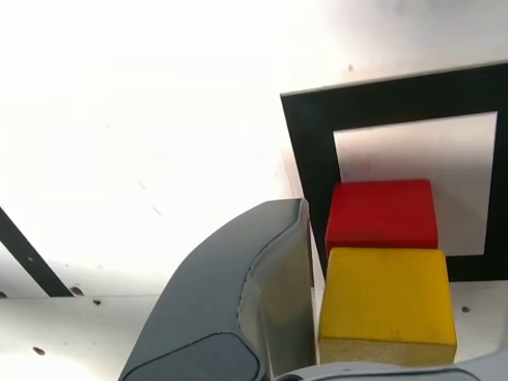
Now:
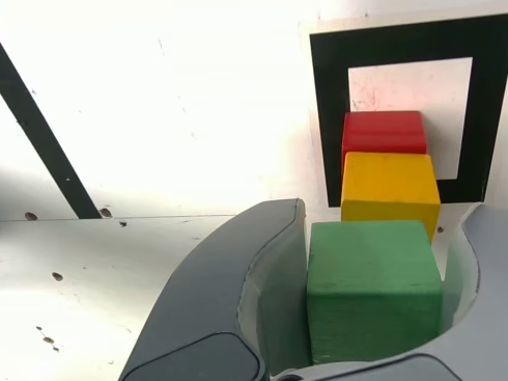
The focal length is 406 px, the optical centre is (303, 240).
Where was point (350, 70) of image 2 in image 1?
[337, 133]
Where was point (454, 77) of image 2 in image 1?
[474, 136]
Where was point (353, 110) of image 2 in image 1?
[343, 181]
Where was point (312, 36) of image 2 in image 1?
[284, 98]
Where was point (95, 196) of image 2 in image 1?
[63, 275]
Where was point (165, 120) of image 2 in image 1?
[123, 197]
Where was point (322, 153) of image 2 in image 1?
[312, 228]
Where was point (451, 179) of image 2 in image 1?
[476, 254]
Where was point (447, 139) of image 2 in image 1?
[467, 209]
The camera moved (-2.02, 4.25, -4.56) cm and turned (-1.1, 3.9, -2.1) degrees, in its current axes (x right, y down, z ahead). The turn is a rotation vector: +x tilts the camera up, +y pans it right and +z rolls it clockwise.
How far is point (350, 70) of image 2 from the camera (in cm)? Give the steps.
Same point in image 1: (337, 133)
Lens distortion: small
Corrected for the turn = (337, 133) rotated by (1.1, -3.9, 2.1) degrees = (313, 126)
Parallax in y = 126 - 70 = 56 px
Pixels from centre = 126 - 240 = -114 px
Depth = (focal length · move down - pixels from centre · move ahead) / parallax = (406 · 4.25 - (-114) · (-4.56)) / 56 = (1725.5 - 519.84) / 56 = 1205.66 / 56 = 21.5 cm
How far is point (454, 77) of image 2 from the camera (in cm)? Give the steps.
Same point in image 1: (474, 136)
Lens distortion: small
Corrected for the turn = (474, 136) rotated by (1.1, -3.9, 2.1) degrees = (447, 136)
Parallax in y = 136 - 77 = 59 px
Pixels from centre = 136 - 240 = -104 px
Depth = (focal length · move down - pixels from centre · move ahead) / parallax = (406 · 4.25 - (-104) · (-4.56)) / 59 = (1725.5 - 474.24) / 59 = 1251.26 / 59 = 21.2 cm
